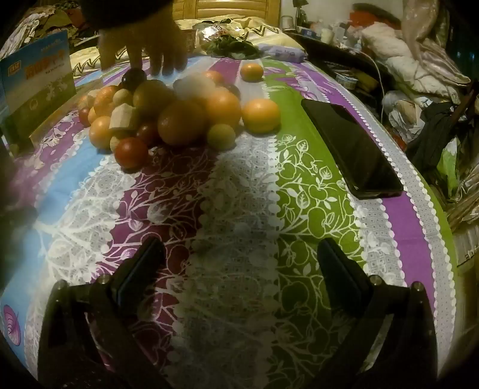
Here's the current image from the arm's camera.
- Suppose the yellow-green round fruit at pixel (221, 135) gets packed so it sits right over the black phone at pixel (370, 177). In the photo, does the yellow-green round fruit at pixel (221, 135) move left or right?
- Right
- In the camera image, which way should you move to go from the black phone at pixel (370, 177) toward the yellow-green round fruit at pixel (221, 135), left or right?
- Left
